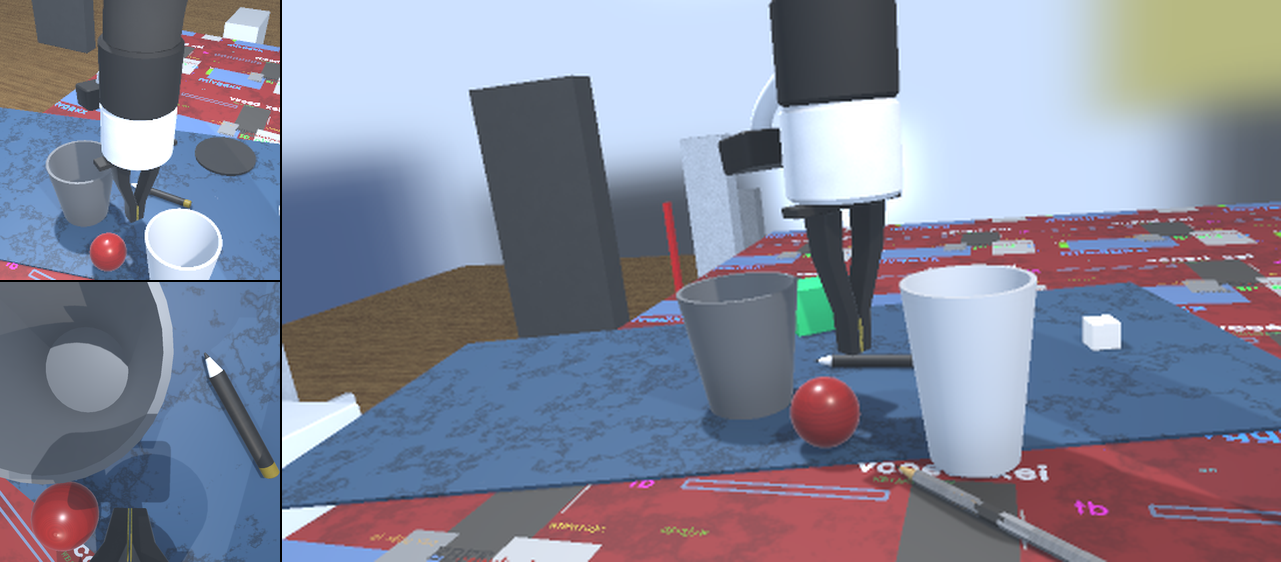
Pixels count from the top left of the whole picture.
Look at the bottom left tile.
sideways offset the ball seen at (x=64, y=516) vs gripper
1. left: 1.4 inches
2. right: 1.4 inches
1.
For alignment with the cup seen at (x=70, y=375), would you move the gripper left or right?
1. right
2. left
2.
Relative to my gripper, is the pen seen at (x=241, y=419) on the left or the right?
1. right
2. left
1.
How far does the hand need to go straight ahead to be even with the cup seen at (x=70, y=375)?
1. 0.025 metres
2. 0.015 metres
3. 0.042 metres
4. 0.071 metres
3.
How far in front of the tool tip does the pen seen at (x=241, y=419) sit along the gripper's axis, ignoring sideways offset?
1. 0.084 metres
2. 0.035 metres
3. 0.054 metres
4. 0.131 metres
2.
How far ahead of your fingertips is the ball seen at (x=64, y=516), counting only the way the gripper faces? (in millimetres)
7 millimetres
